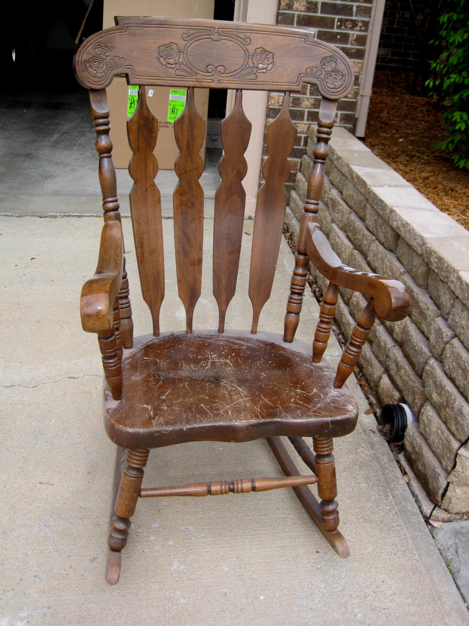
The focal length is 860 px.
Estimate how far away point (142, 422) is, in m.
1.686
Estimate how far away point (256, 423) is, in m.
1.711
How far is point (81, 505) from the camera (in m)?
1.982
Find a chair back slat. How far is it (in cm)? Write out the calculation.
Location: (145, 206)
Endpoints: (140, 88), (155, 334)
Apparent span = √((155 − 140)² + (334 − 88)²) = 246 px
Real span ≈ 54.0 cm
Distance = focal length × real span / apparent span = 860 × 54.0 / 246 = 188.8 cm
